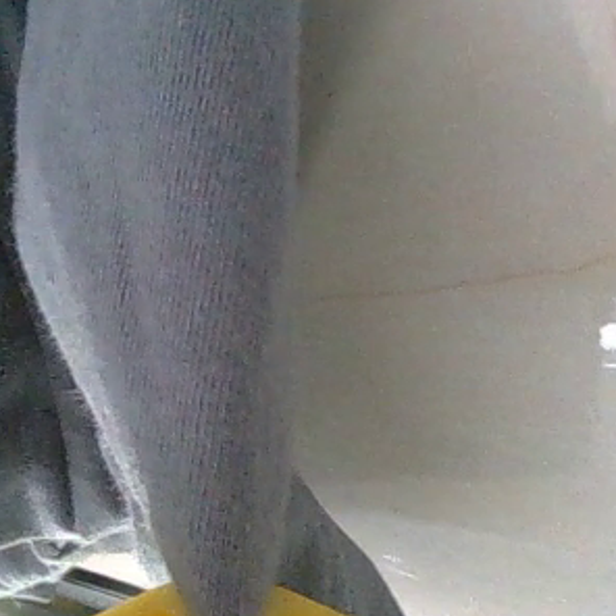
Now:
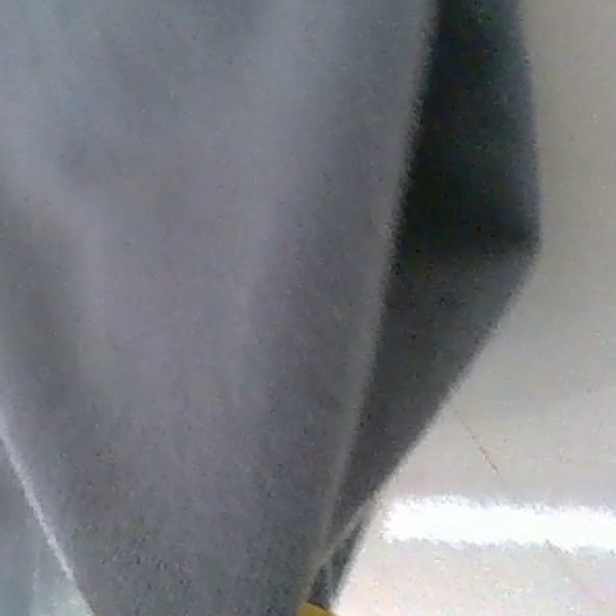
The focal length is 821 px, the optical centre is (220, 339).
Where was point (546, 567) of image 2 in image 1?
out of view
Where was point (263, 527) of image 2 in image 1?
moved
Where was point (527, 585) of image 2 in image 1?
out of view
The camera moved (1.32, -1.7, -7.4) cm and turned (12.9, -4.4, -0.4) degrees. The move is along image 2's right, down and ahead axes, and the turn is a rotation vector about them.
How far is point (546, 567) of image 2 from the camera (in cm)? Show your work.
Match in image 1: out of view, so can't triangulate
Depth by eye ~ 17.4 cm
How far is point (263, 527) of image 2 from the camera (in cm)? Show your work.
Match in image 1: it moved, so can't triangulate
Depth by eye ~ 9.2 cm
